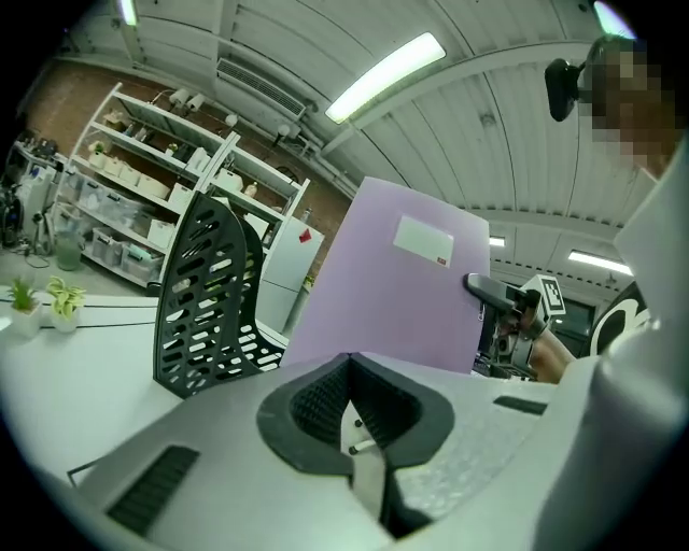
what is distance of the holder at 205,290 to the camera
Use cm. Roughly is fine. Spell it out. Seventeen centimetres
what is distance of the folder at 398,281 to the camera
Use cm. Roughly is fine. Spell it out. Nineteen centimetres
what is distance of point 368,175 to the camera
Use cm. Roughly is fine. Spell it out. Two hundred seventy-one centimetres
what is distance of point 388,138 to the camera
Use cm. Roughly is fine. Spell it out. One hundred seventy-three centimetres
what is distance of point 297,166 to the camera
Use cm. Roughly is fine. Spell it out. Two hundred thirty-six centimetres
